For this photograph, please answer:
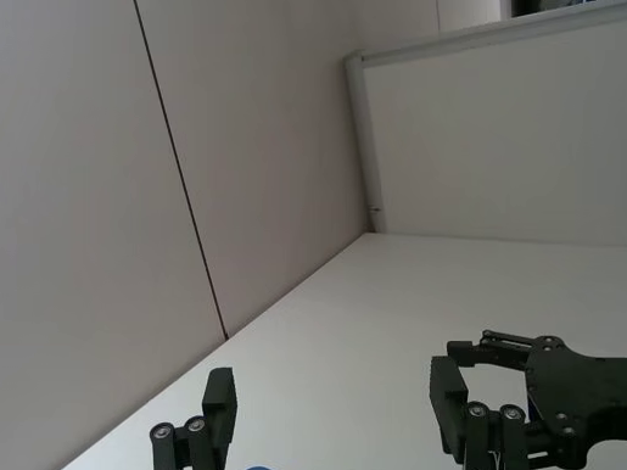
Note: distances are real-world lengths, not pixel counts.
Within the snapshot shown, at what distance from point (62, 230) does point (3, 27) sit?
0.194 m

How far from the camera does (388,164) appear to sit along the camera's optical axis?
2.903ft

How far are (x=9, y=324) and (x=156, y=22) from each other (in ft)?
1.196

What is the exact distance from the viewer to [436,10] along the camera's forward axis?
1145 millimetres

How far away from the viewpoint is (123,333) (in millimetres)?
541

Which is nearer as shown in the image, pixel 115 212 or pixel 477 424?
pixel 477 424

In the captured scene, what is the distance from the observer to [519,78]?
71.5cm

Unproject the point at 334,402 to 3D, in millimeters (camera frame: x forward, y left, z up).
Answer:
(512, -22, -176)

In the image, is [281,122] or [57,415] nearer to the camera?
[57,415]

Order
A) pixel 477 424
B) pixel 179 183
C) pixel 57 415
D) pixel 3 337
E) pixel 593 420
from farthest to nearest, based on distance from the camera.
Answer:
pixel 179 183
pixel 57 415
pixel 3 337
pixel 593 420
pixel 477 424

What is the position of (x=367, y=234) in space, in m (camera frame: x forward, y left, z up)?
(0.956, -0.106, 0.002)

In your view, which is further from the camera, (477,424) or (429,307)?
(429,307)

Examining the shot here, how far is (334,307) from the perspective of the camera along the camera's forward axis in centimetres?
70.3

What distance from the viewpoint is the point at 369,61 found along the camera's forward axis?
837 mm

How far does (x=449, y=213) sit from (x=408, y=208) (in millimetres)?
78

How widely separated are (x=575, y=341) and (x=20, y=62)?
63.3 cm

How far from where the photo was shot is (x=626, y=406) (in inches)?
9.47

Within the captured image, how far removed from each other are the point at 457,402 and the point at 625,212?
2.244 ft

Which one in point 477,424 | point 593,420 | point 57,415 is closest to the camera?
point 477,424

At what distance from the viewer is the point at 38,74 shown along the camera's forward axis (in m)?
0.447

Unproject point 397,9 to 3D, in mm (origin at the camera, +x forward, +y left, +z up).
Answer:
(1024, -182, 491)

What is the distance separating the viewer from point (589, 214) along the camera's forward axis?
730 mm

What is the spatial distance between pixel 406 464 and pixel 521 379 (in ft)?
0.516
